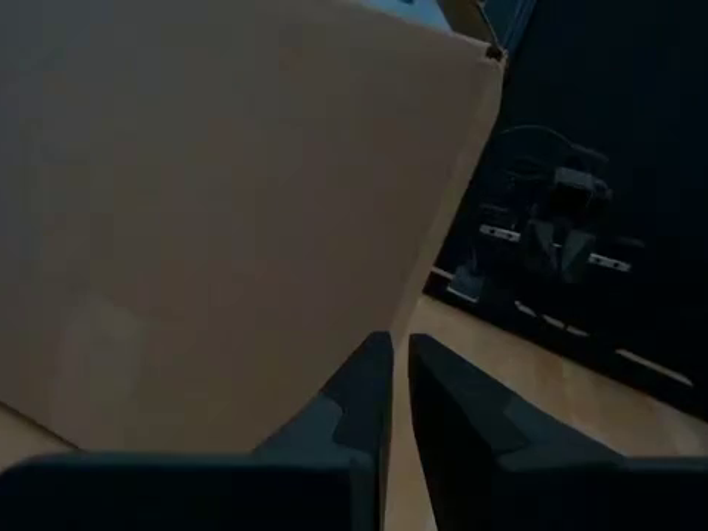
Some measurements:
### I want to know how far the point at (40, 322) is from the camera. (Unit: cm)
roughly 26.0 centimeters

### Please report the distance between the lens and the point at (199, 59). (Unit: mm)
roughly 194 millimeters

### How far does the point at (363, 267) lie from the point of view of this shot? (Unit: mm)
roughly 195 millimeters

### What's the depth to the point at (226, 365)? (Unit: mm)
roughly 228 millimeters

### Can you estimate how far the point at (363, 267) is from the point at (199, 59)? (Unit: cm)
roughly 10.8 centimeters

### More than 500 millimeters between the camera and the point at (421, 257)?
no

